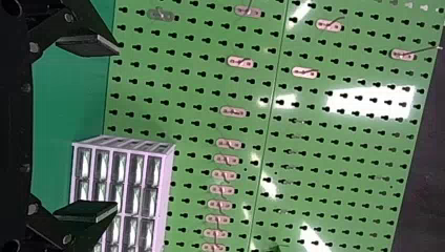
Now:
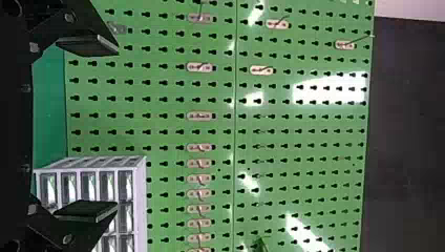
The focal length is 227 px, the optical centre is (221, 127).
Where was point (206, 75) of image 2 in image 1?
[246, 71]
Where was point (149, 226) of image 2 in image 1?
[169, 213]
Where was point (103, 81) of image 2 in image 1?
[144, 65]
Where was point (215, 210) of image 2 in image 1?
[236, 209]
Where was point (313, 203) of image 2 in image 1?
[339, 219]
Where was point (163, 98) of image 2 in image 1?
[199, 89]
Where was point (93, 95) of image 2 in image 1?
[134, 78]
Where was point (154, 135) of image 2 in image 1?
[186, 126]
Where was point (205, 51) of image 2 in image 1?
[248, 47]
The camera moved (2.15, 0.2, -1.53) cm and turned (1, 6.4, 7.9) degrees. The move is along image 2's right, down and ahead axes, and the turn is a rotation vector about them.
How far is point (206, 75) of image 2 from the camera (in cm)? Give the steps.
In image 1: (246, 71)
Lens distortion: small
Without the rotation = (246, 71) rotated by (-1, -6.4, -7.9) degrees = (213, 74)
Shift in x = 213 - 206 = 7 px, too small to triangulate
Depth ≈ 69.5 cm
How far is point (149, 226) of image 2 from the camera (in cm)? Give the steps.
In image 1: (169, 213)
Lens distortion: small
Without the rotation = (169, 213) rotated by (-1, -6.4, -7.9) degrees = (154, 229)
Shift in x = 154 - 149 = 5 px, too small to triangulate
Depth ≈ 72.2 cm
